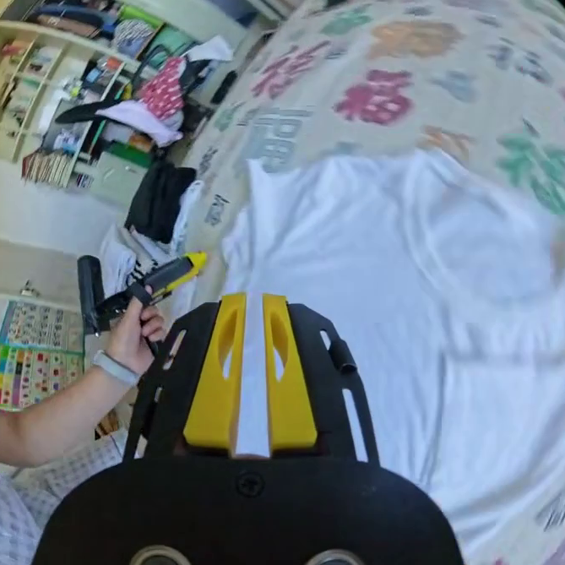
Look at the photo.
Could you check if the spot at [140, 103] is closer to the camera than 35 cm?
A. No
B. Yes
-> A.
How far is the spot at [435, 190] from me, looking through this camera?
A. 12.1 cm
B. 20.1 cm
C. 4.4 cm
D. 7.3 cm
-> B.
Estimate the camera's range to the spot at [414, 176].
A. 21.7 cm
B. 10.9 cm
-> A.
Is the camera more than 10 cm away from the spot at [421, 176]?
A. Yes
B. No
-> A.
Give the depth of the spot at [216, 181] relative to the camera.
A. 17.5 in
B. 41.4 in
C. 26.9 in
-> A.
